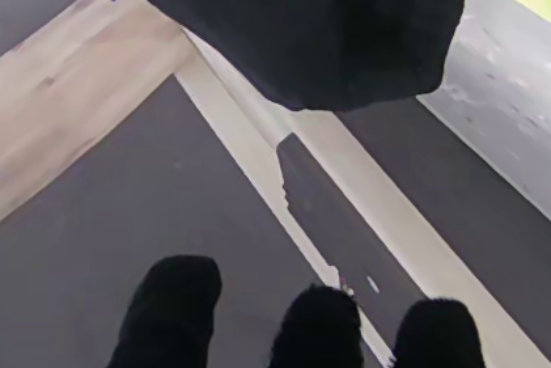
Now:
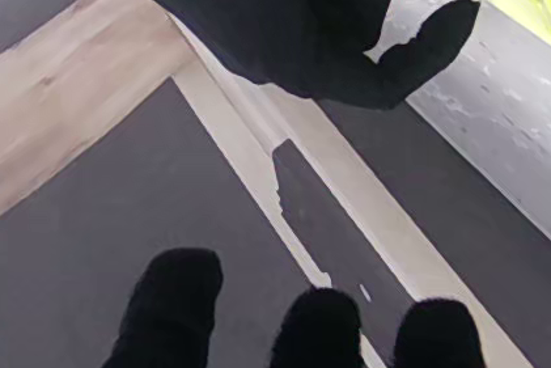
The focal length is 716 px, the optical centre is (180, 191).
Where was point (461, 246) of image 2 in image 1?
[467, 235]
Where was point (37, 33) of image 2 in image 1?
[37, 33]
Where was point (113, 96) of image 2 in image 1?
[115, 94]
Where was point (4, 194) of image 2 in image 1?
[9, 195]
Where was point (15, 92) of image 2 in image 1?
[17, 93]
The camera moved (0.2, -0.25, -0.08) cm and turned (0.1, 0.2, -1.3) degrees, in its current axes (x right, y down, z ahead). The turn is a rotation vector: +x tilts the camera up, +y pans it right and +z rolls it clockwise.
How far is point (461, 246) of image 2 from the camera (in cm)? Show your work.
Same point in image 1: (467, 235)
Lens distortion: small
With the camera's turn undone = (467, 235) rotated by (-0.1, -0.2, 1.3) degrees = (463, 243)
Shift in y = 243 - 246 = -3 px, too small to triangulate
Depth by eye: about 55.0 cm
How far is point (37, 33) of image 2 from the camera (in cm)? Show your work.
Same point in image 1: (37, 33)
Lens distortion: small
With the camera's turn undone = (37, 33) rotated by (-0.1, -0.2, 1.3) degrees = (38, 31)
Shift in y = 31 - 33 = -2 px, too small to triangulate
Depth by eye: about 86.4 cm
